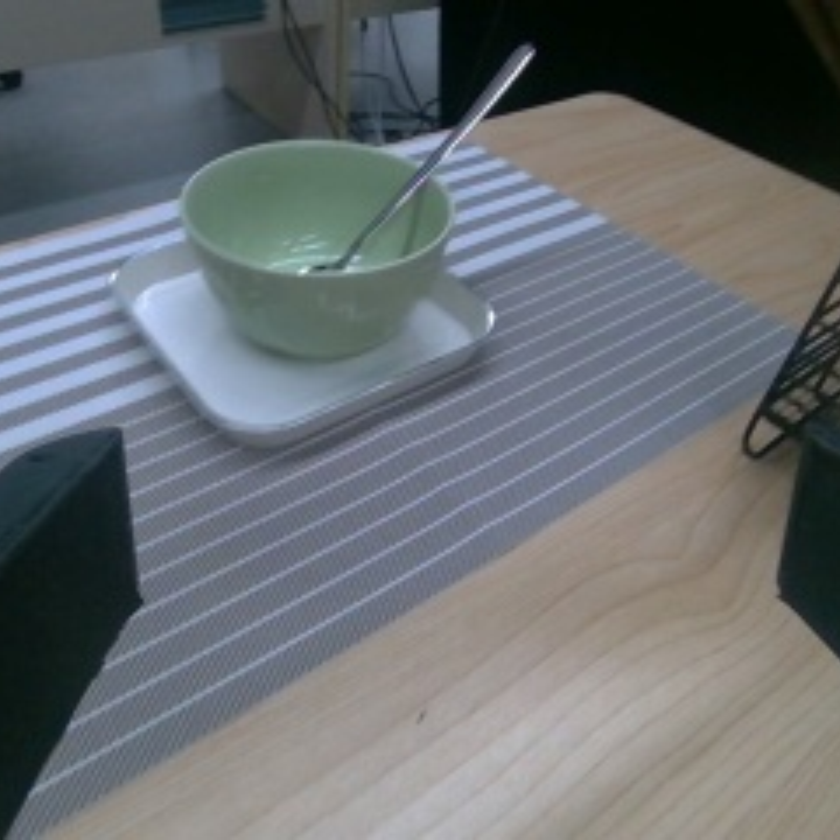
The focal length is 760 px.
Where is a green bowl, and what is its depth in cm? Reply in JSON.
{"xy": [285, 201], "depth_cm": 38.0}
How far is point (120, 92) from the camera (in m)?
1.983
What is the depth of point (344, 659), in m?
0.252
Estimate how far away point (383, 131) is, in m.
1.835
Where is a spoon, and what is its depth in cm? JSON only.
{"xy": [519, 57], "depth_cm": 35.4}
